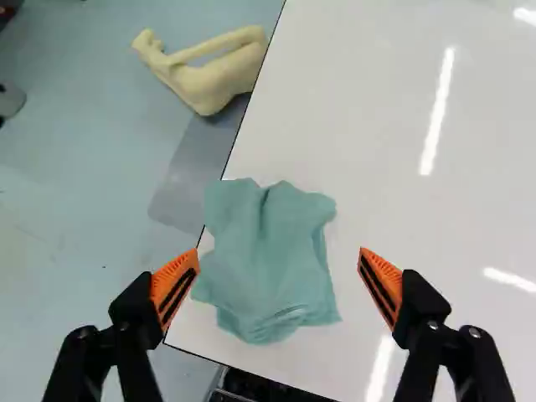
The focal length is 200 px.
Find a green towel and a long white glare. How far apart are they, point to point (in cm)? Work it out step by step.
Green towel: pixel (265, 276), depth ≈ 23.8 cm
Long white glare: pixel (444, 85), depth ≈ 34.7 cm
Difference across the image ≈ 43.2 cm
Depth difference = 34.7 − 23.8 = 10.9 cm
Straight-line distance = √(difference across the image² + depth difference²) = √(43.2² + 10.9²) = 44.6 cm
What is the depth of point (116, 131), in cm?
116.8
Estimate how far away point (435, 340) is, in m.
0.10
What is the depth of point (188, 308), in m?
0.28
